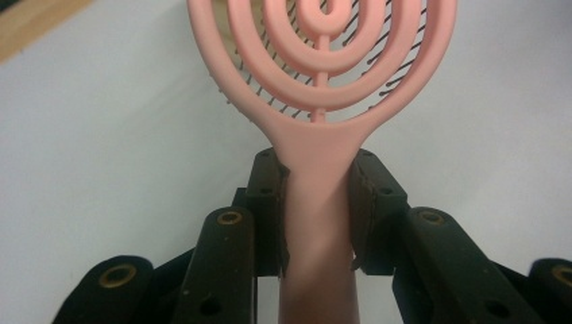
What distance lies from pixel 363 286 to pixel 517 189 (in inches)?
4.61

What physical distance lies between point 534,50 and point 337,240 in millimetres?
243

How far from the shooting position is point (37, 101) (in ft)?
0.812

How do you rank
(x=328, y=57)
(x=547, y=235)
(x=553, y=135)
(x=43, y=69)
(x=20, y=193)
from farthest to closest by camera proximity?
(x=43, y=69)
(x=20, y=193)
(x=553, y=135)
(x=547, y=235)
(x=328, y=57)

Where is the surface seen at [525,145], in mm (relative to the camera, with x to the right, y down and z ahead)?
(161, -12, 195)

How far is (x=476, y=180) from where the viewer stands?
0.191m

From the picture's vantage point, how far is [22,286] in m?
0.195

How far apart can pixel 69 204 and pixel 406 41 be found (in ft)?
0.793

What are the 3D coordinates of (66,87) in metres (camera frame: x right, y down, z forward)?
(-0.189, -0.065, 0.250)

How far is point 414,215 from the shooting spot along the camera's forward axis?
7.1 centimetres

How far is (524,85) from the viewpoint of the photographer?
21.0 centimetres

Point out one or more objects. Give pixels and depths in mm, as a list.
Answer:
- pink brush [323,101]: 73 mm

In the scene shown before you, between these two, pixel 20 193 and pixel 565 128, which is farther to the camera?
pixel 20 193

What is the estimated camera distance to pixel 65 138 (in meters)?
0.232

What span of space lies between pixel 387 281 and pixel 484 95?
0.150 m

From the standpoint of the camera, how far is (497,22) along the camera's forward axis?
230 millimetres

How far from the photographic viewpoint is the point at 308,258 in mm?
82
